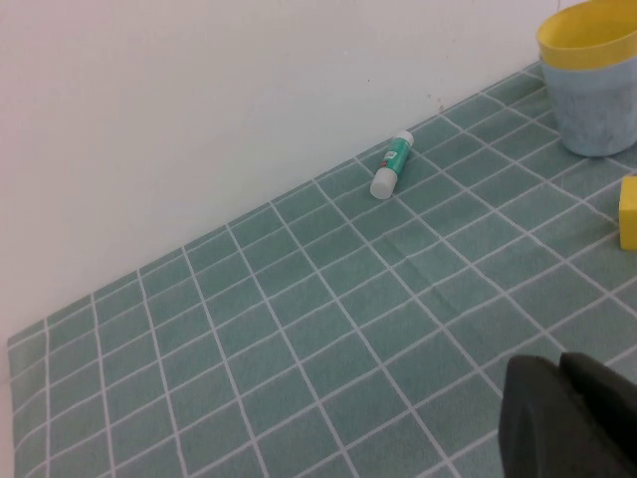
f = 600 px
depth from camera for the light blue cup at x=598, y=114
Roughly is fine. 47 cm from the camera.
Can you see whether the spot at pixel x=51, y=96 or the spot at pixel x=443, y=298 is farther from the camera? The spot at pixel x=51, y=96, I'd say.
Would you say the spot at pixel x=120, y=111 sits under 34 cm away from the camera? no
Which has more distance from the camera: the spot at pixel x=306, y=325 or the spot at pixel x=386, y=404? The more distant is the spot at pixel x=306, y=325.
